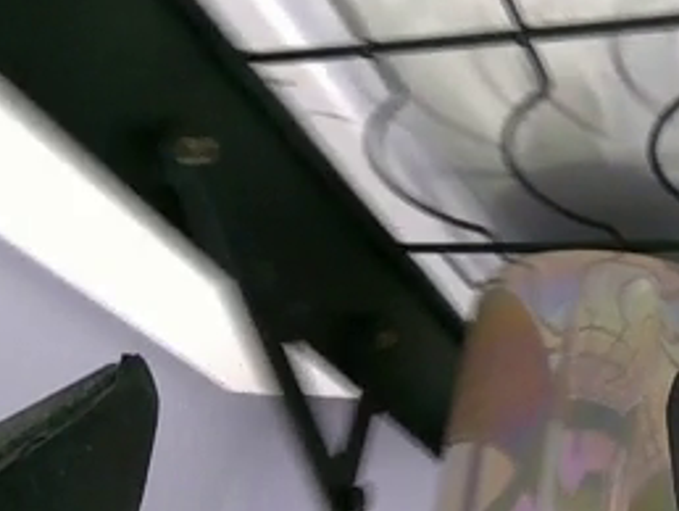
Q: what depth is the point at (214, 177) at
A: approx. 22.9 cm
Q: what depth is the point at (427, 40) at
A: approx. 25.2 cm
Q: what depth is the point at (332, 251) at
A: approx. 27.5 cm
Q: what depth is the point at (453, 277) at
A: approx. 32.6 cm
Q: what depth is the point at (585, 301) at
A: approx. 25.3 cm
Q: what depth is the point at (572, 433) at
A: approx. 23.4 cm
